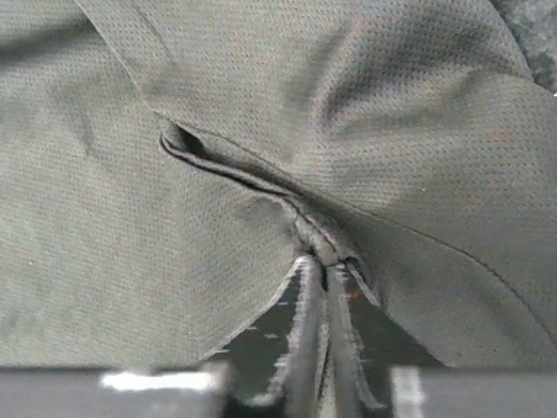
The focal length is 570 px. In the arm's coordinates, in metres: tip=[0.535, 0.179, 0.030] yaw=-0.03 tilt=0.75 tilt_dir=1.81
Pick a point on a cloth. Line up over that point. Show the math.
Cloth: at (164, 70)
Where the gripper would land: (338, 254)
Gap right in the picture ≈ -0.049 m
Gap up in the picture ≈ 0.054 m
Picture right, in the arm's axes = (cos(yaw), sin(yaw)) = (cos(-0.03), sin(-0.03)) = (1.000, -0.030)
Picture up, in the arm's axes = (-sin(yaw), cos(yaw)) = (0.030, 1.000)
Move = gap right × picture right + gap up × picture up = -0.049 × (1.000, -0.030) + 0.054 × (0.030, 1.000) = (-0.047, 0.055) m
Target = tip + move = (0.535, 0.179) + (-0.047, 0.055) = (0.488, 0.234) m
Distance to move = √((-0.047)² + 0.055²) = 0.072 m
Lined up before the move (within 0.02 m)? 0.072 ≥ 0.02, so no
